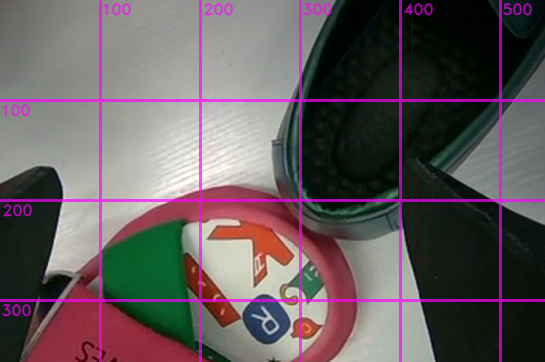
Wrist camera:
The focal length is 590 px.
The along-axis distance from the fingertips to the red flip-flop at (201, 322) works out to 23 millimetres.
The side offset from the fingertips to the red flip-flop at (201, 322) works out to 18 millimetres to the left.
